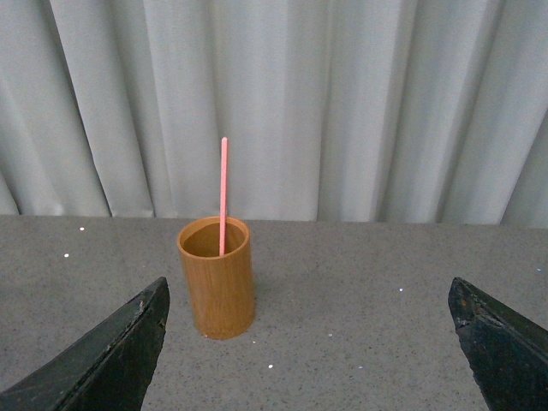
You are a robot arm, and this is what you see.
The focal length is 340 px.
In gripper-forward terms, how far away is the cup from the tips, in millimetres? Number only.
203

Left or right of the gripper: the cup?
left

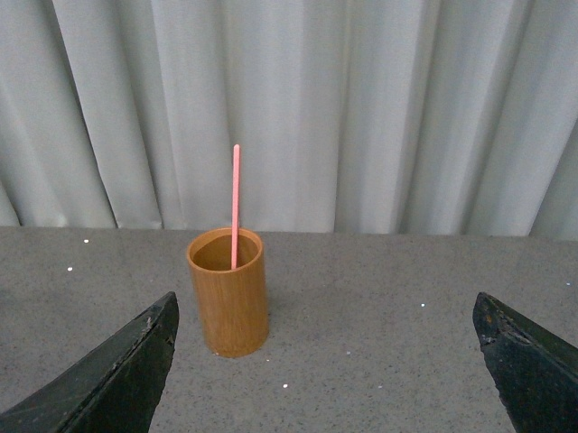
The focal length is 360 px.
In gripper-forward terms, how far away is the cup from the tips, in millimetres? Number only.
204

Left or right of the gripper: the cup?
left

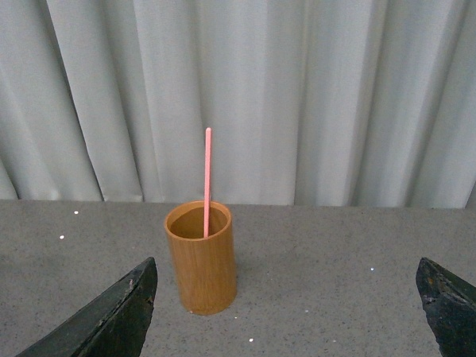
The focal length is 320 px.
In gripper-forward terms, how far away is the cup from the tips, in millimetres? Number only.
204

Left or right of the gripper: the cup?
left

